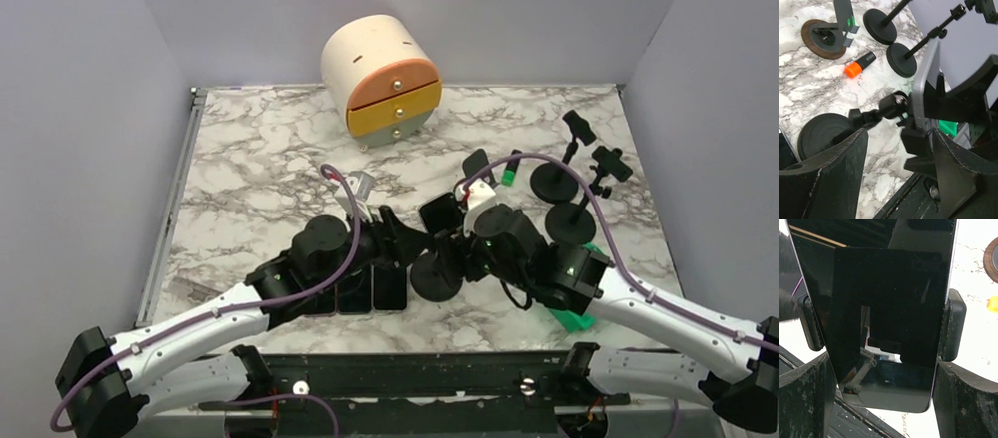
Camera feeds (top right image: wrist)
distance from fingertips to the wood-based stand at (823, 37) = 33 centimeters
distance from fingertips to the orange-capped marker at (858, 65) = 31 centimeters
